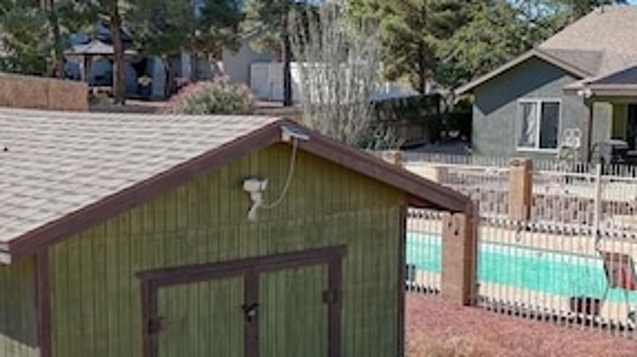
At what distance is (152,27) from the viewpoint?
3353cm

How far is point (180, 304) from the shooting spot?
6222 millimetres

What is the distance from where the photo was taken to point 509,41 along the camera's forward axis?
124 feet

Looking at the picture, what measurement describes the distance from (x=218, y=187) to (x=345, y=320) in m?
1.54

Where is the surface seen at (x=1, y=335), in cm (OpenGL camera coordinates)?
(-191, -94, -584)

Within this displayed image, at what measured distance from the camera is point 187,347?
20.5 feet

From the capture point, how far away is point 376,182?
736cm

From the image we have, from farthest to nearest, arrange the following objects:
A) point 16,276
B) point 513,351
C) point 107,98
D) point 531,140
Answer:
point 107,98 > point 531,140 > point 513,351 > point 16,276

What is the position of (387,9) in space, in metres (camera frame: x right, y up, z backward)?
(2.82, 6.96, -42.14)

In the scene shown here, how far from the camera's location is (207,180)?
6.34 meters

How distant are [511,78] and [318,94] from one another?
18.5ft

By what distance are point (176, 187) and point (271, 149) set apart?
0.93m

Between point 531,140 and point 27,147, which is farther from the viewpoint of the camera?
point 531,140

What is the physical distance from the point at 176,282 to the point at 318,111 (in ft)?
78.0

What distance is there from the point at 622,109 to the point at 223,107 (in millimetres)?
10783

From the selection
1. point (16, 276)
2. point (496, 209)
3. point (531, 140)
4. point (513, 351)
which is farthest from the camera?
point (531, 140)

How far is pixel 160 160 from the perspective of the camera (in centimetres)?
611

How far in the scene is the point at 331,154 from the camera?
6.83 metres

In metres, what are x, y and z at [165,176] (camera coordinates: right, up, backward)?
(-0.90, 0.01, -5.82)

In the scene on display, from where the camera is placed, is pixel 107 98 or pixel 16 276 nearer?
pixel 16 276

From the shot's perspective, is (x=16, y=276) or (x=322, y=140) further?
(x=322, y=140)

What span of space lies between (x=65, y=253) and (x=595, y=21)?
30269 mm

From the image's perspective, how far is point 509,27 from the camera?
126 feet
